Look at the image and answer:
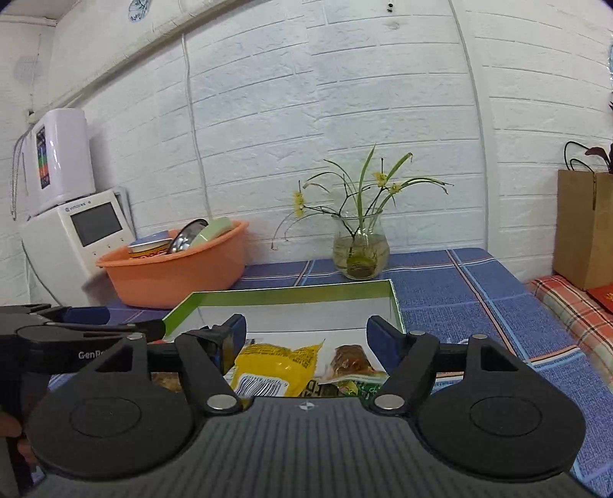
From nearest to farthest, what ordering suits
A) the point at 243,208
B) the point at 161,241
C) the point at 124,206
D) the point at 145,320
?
the point at 145,320
the point at 161,241
the point at 243,208
the point at 124,206

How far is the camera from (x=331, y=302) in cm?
35.8

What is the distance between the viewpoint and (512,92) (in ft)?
1.460

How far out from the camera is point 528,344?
0.251 meters

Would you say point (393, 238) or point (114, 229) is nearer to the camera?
point (393, 238)

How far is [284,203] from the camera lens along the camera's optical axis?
2.126 feet

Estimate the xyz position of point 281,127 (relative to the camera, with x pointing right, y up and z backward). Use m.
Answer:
(-0.061, 0.272, -0.594)

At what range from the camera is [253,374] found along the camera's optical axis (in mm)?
214

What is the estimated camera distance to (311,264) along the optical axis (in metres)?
0.643

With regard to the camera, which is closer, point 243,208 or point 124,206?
point 243,208

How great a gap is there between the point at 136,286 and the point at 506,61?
93.5 centimetres

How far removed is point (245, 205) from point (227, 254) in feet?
0.591

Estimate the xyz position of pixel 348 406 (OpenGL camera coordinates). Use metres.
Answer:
(0.009, -0.034, -0.055)

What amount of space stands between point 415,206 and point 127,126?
0.822 meters

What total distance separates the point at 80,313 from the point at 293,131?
53.8 centimetres

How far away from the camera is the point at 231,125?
2.018 feet

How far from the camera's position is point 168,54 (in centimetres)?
57.7

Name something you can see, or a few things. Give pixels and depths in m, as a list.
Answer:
- counter (460, 299): 0.388 m
- wall (345, 115): 0.558 m
